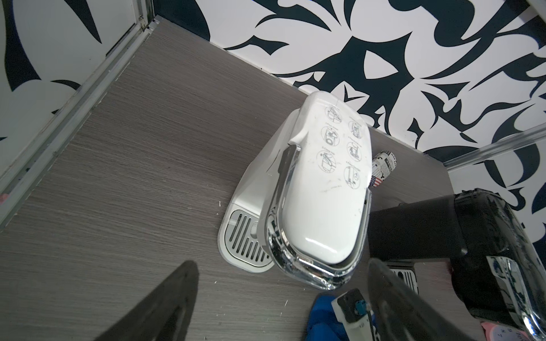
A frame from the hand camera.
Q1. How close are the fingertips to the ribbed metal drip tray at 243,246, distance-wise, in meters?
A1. around 0.253 m

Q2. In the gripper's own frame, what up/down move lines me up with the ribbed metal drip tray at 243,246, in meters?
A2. down by 0.178 m

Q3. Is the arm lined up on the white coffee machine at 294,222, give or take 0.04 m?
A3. yes

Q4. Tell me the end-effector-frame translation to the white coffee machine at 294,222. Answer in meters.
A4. right by 0.013 m; down by 0.020 m; forward by 0.055 m

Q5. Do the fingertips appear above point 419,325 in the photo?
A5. yes

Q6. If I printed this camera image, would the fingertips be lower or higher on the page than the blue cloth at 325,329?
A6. higher

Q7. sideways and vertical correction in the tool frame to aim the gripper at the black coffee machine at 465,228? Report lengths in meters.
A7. right by 0.317 m; down by 0.148 m

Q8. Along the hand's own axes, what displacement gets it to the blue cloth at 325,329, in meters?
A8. right by 0.080 m; down by 0.295 m; forward by 0.108 m

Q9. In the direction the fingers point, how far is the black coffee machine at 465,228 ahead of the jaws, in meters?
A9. around 0.180 m

